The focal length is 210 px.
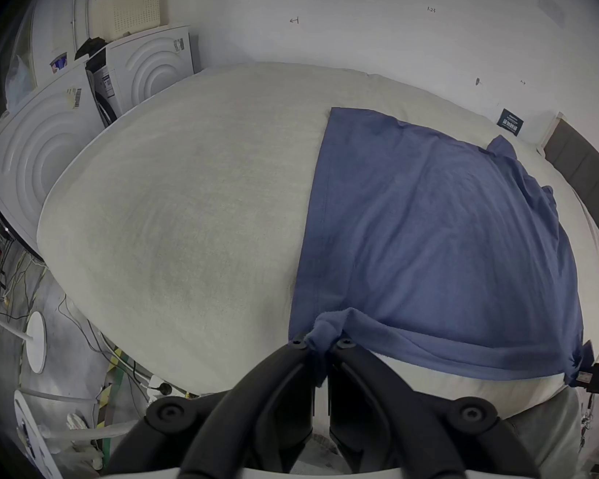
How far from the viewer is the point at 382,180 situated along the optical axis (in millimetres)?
266

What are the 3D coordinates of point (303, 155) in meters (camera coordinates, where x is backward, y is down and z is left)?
(-0.291, -0.125, -0.005)

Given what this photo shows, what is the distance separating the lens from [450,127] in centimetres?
42.7

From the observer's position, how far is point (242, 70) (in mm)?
683

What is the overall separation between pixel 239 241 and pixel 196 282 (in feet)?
0.197

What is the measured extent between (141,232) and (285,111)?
0.350m

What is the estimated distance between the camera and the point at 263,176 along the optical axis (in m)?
0.264

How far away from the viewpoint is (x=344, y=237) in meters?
0.209

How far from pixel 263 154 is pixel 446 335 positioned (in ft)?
1.061

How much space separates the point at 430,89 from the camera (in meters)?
0.732

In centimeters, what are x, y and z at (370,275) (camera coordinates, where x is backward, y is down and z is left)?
(-18.7, 3.4, -6.6)

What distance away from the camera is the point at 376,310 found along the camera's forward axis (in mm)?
167

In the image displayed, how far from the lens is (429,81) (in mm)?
705

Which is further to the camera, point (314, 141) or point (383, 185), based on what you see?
point (314, 141)

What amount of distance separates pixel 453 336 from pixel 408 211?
0.158 meters

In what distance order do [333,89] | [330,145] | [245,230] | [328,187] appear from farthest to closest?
[333,89] > [330,145] > [328,187] > [245,230]

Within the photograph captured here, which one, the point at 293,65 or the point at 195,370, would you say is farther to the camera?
the point at 293,65

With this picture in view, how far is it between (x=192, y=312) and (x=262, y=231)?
4.22 inches

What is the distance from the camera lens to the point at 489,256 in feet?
0.643

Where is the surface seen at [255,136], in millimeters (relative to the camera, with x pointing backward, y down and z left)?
(-322, -176, 78)

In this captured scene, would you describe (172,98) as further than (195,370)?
Yes

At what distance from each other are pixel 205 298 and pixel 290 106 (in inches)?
16.41

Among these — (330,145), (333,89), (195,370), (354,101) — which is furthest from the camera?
(333,89)
